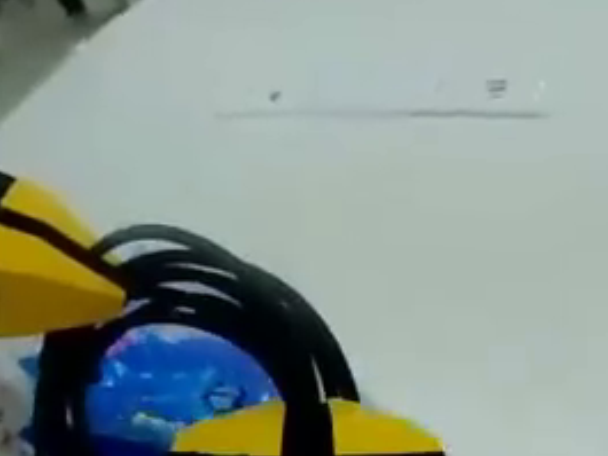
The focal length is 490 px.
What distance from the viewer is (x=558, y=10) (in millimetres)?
410

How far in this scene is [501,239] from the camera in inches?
10.40

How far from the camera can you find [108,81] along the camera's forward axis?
61.1 centimetres

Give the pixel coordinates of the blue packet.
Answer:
(159,388)

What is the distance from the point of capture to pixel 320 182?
1.128 feet

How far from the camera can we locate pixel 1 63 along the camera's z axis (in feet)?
13.05

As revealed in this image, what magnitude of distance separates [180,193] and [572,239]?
289 mm

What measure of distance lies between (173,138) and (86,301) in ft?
1.13

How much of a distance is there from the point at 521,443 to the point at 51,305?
0.639 ft

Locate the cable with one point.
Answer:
(223, 303)

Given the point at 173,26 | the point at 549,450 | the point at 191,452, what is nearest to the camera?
the point at 191,452

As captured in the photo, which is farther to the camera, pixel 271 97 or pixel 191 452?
pixel 271 97

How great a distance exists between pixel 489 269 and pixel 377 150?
0.13 m

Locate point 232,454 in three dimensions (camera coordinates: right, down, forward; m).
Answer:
(-0.013, 0.043, 0.084)

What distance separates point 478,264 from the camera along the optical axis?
0.26 meters

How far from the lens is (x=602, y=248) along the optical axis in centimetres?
23.6

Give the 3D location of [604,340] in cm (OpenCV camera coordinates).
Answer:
(14.8, 5.8, 20.3)

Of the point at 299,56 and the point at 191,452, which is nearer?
the point at 191,452

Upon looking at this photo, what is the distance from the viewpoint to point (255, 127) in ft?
1.37
